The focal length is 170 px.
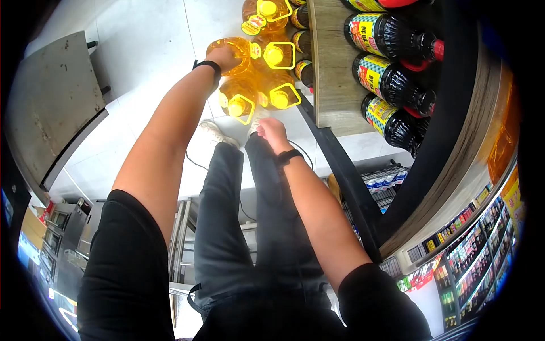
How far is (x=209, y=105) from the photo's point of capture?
89.9 centimetres

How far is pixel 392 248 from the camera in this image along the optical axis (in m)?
0.171

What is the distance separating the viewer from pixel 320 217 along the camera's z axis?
0.316m

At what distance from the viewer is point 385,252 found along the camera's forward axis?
187mm

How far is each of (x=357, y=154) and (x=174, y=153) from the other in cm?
129.3

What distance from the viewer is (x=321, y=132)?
0.462m

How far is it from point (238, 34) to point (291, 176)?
72.3 centimetres

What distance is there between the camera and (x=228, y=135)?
3.469ft

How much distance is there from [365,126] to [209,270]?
632 millimetres

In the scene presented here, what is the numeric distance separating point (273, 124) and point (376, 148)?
1.177 m

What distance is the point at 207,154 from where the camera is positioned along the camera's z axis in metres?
0.998

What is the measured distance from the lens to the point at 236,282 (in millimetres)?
363

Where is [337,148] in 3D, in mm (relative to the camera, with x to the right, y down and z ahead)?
(171, -31, 403)

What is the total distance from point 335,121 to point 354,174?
0.649 feet

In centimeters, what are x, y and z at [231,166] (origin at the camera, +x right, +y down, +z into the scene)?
(-16.6, 2.2, 77.7)

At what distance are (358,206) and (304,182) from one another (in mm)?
129

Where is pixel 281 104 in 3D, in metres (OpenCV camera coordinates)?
(0.046, -0.193, 0.561)

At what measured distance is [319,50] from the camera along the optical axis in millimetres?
332
